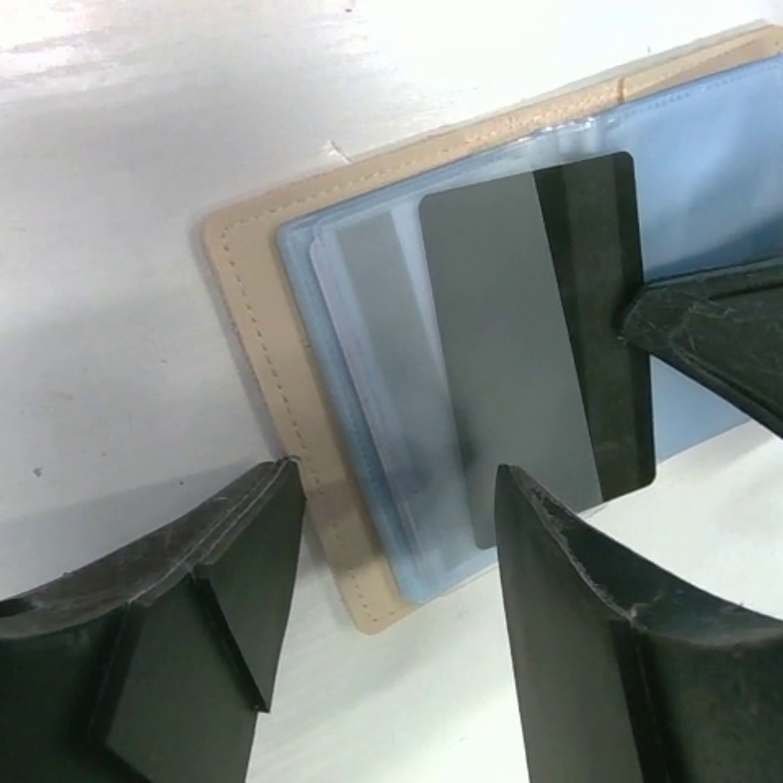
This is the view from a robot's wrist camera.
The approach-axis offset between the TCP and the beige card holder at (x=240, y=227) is 28 mm.
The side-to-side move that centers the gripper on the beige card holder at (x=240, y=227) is 29 mm to the left.
